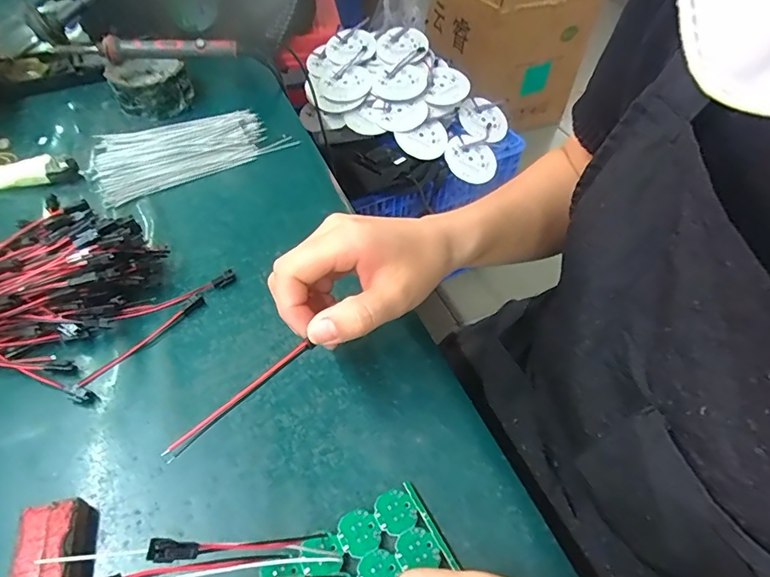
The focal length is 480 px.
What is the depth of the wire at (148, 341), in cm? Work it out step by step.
Edge pixels: (80, 387), (203, 297)
True size ≈ 10.9 cm
Size in pixels = √((203 - 80)² + (387 - 297)²) = 152 px
Depth = focal length · true size / size in pixels = 480 · 10.9 / 152 = 34.4 cm
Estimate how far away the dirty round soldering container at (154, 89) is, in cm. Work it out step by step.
Edge pixels: (109, 86), (193, 86)
True size ≈ 9.3 cm
Size in pixels = 193 - 109 = 84 px
Depth = focal length · true size / size in pixels = 480 · 9.3 / 84 = 53.1 cm
